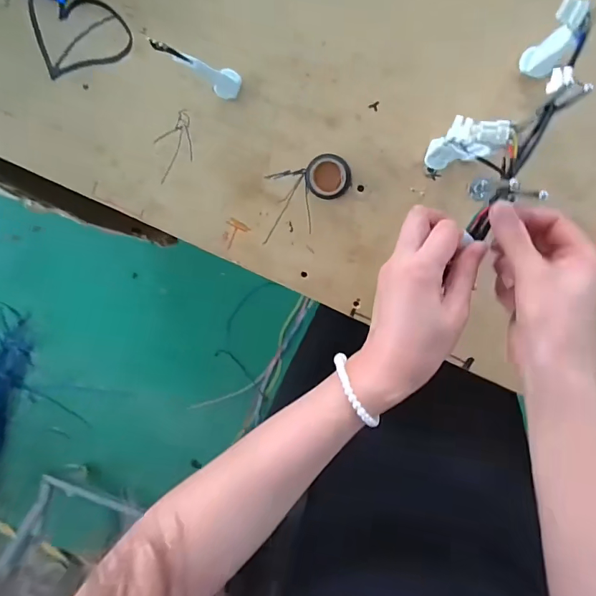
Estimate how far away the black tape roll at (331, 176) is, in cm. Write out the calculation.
Opposite edges: (304, 176), (351, 176)
True span ≈ 4.9 cm
Apparent span = 351 − 304 = 47 px
Focal length ≈ 420 px
Distance from the camera = focal length × true span ÷ apparent span = 420 × 4.9 ÷ 47 = 43.8 cm
